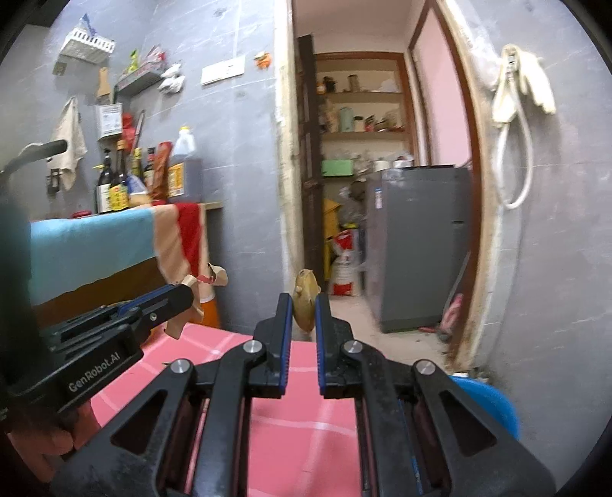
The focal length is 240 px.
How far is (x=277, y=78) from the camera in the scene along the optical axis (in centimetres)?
63.2

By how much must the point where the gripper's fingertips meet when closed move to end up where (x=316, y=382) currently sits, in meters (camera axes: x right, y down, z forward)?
(0.019, 0.150, 0.144)

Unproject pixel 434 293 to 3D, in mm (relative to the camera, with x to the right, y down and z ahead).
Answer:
(674, 255, 1035)

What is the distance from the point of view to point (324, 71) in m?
1.740

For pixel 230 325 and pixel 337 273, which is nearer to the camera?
pixel 230 325

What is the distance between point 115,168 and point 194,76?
0.462m

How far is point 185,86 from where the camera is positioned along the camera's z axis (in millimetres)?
678

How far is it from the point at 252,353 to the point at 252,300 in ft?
2.495

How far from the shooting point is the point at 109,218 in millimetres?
317

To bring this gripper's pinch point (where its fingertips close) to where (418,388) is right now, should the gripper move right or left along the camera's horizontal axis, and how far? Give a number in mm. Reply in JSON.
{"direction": "right", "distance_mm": 36}

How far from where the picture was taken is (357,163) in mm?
1746

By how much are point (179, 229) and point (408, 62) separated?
7.084 ft

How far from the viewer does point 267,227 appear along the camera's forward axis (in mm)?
737

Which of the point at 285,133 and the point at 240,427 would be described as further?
the point at 285,133

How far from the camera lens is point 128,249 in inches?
14.98

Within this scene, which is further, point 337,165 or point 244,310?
point 337,165

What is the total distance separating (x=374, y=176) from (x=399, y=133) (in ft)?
3.030

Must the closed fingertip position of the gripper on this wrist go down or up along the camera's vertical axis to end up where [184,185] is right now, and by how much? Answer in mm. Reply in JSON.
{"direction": "up", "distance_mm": 195}

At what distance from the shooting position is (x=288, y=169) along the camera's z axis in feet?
2.289

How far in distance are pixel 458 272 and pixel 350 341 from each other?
120.4cm

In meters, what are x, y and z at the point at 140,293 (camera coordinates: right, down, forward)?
(-0.364, 0.114, 0.431)

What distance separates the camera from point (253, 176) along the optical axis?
0.710 metres

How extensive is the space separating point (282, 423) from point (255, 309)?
61.4 cm

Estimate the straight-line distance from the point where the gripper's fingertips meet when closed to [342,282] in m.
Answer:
1.537

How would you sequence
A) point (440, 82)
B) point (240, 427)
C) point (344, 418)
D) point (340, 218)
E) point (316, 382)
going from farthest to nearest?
point (340, 218) > point (440, 82) > point (316, 382) > point (344, 418) > point (240, 427)

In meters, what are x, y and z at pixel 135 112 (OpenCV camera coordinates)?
(-0.749, -0.587, 0.740)

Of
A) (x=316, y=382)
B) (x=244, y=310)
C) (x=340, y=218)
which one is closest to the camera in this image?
(x=316, y=382)
